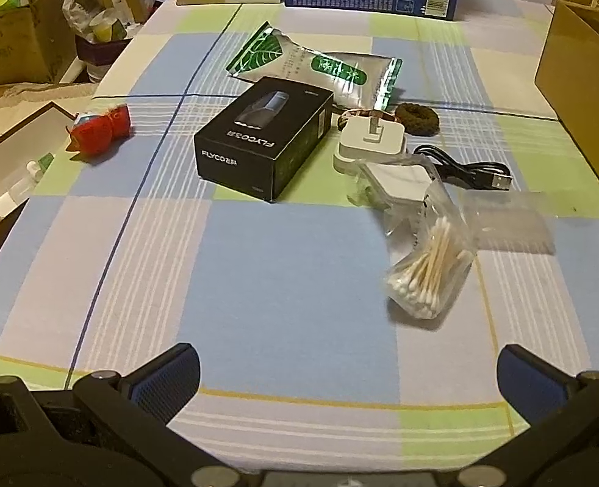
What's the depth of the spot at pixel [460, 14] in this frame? Along the camera's viewing axis, the spot at pixel [460, 14] is 26.5 in out.
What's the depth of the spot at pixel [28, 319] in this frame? Along the camera's viewing axis, the spot at pixel [28, 319] is 11.9 in out.
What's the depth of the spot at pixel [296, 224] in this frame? Along the camera's viewing axis, the spot at pixel [296, 224] is 14.3 in out.
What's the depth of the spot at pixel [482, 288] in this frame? Along the camera's viewing axis, the spot at pixel [482, 288] is 12.6 in out.
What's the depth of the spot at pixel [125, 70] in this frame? Along the camera's viewing axis, the spot at pixel [125, 70] is 21.3 in out.
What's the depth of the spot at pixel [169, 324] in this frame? Along the camera's viewing axis, the spot at pixel [169, 324] is 11.9 in out.
